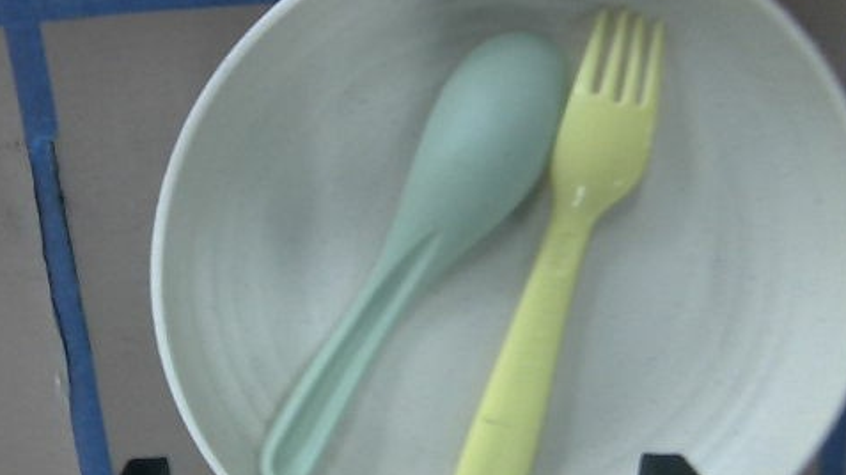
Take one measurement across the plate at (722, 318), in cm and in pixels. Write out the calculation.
True span ≈ 19.3 cm
Edges: (201, 449), (826, 68)
Span in the image = √((826 − 201)² + (449 − 68)²) = 732 px
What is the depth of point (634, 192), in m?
0.247
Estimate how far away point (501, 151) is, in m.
0.222
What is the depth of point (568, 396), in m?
0.264
